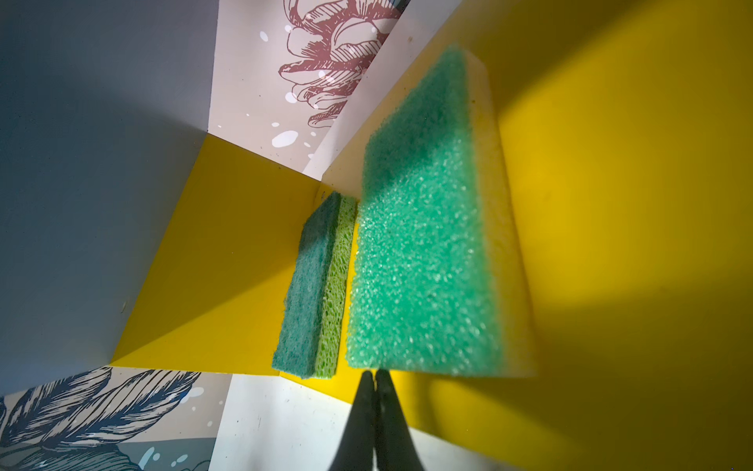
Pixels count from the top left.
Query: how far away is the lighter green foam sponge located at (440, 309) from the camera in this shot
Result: 7.6 cm.
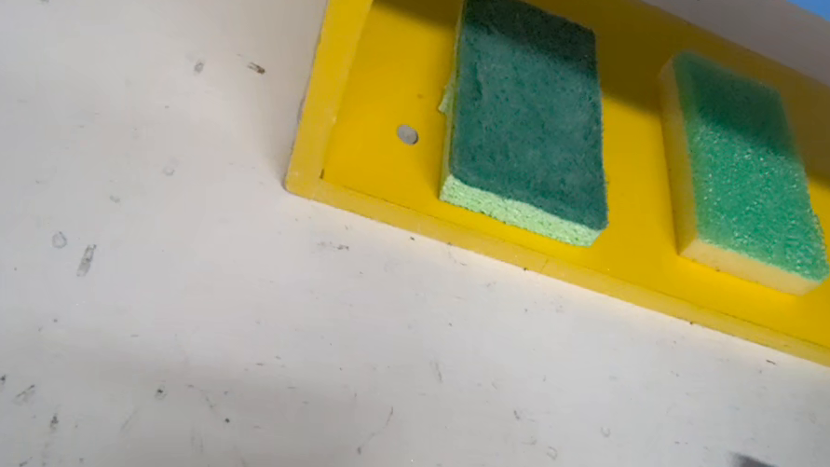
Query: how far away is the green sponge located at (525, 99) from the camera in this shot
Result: 27.1 cm.
